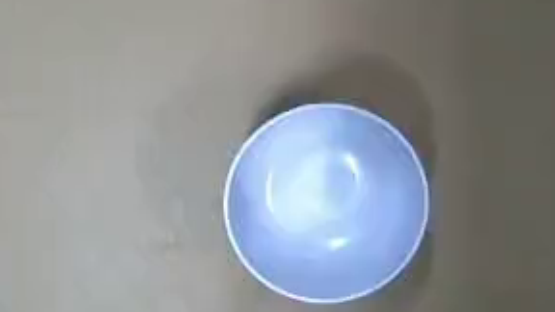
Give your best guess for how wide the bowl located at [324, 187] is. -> Around 13.7 centimetres across.
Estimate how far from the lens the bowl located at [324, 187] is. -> 52.5 centimetres, roughly.
